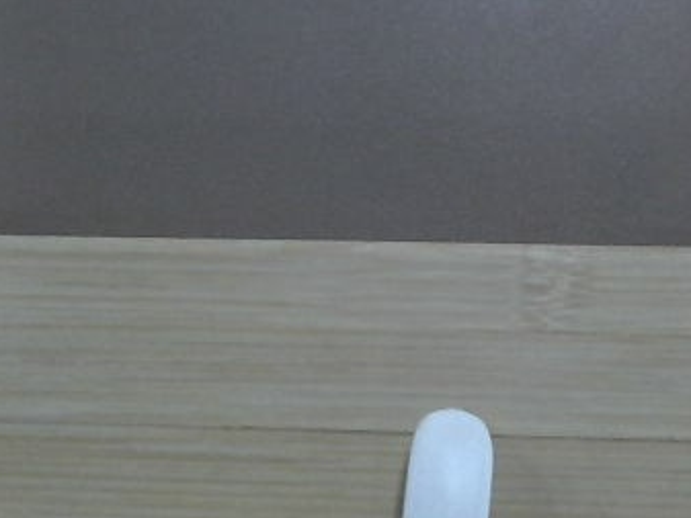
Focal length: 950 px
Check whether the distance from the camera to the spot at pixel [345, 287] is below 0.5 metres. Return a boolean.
True
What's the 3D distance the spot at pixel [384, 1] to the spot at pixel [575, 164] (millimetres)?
Roughly 61 millimetres.
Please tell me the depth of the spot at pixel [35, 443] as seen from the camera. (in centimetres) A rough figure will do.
Roughly 21 centimetres.
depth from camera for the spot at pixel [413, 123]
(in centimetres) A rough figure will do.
Roughly 23 centimetres.
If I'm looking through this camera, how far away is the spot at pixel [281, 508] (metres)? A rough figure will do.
Roughly 0.20 metres.
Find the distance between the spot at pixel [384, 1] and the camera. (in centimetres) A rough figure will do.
Roughly 23 centimetres.
